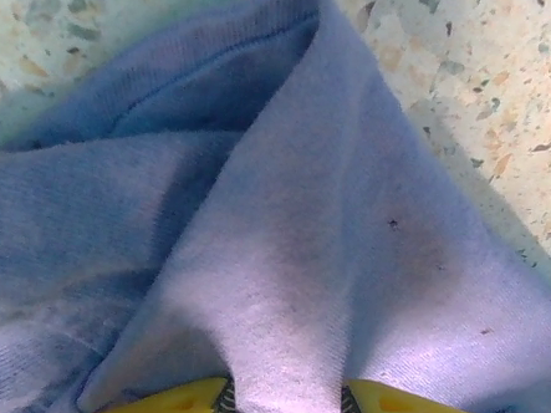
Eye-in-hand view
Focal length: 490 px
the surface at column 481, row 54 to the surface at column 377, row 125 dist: 2.5 centimeters
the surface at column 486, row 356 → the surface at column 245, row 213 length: 7.0 centimeters
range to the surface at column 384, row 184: 7.3 centimeters
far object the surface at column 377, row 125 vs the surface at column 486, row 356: The surface at column 486, row 356
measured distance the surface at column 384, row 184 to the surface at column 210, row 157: 2.7 centimeters
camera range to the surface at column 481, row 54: 7.8 centimeters
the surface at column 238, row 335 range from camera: 8.0 centimeters
